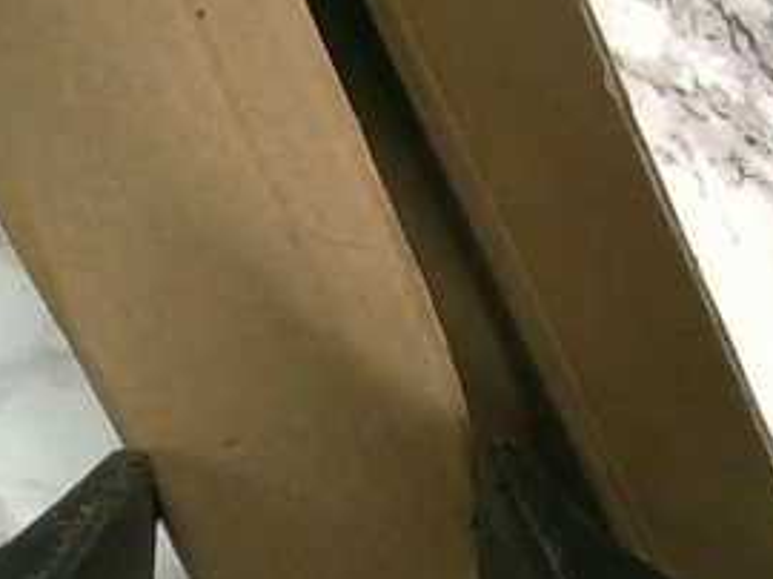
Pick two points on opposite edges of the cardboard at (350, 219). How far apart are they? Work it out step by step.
Real size ≈ 7.4 cm
Edges: (79, 353), (616, 89)
Size in the image = √((616 − 79)² + (353 − 89)²) = 598 px
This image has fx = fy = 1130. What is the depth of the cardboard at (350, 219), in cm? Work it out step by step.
Distance from the camera = focal length × real size / size in the image = 1130 × 7.4 / 598 = 14.0 cm
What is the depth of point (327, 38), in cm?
14.7
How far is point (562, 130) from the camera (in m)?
0.132
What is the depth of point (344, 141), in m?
0.141
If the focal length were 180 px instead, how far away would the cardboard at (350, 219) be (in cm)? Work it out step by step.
Distance from the camera = focal length × real size / size in the image = 180 × 7.4 / 598 = 2.2 cm
